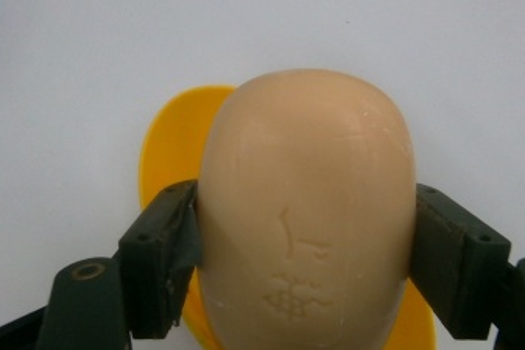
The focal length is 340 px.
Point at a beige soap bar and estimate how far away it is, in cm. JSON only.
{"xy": [307, 181], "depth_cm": 7.4}
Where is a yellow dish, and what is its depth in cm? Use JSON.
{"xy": [172, 153], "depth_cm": 12.8}
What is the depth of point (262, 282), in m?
0.077
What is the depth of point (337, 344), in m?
0.079
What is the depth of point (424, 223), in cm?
8.3
